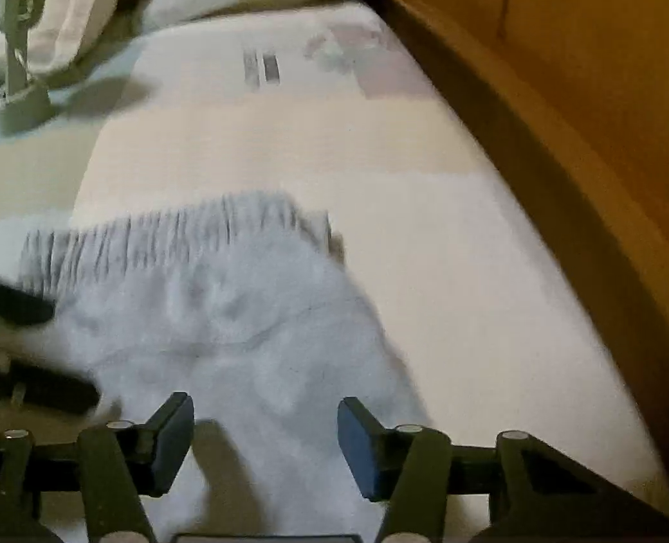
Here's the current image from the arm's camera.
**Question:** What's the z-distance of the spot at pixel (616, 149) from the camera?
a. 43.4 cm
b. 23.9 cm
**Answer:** b

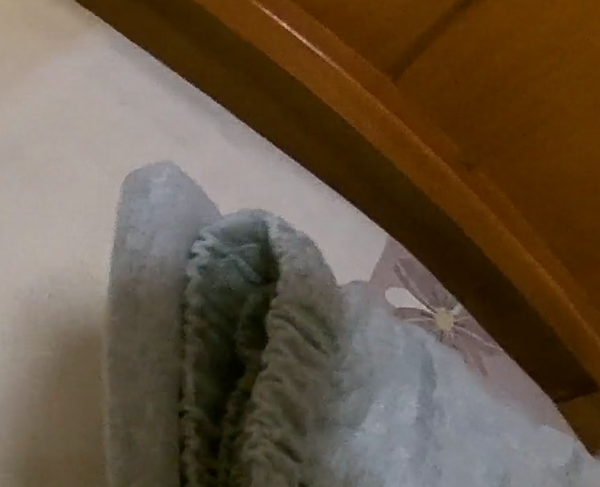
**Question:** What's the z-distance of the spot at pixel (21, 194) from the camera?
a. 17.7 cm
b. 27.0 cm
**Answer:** b

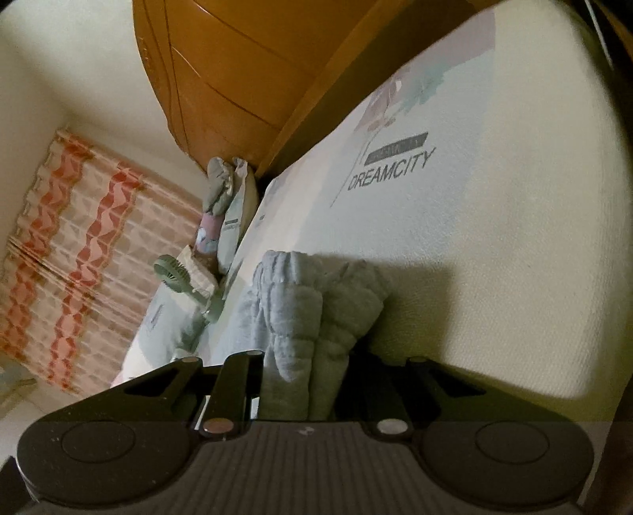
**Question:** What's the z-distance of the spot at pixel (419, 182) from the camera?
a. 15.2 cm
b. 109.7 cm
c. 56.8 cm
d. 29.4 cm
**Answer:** a

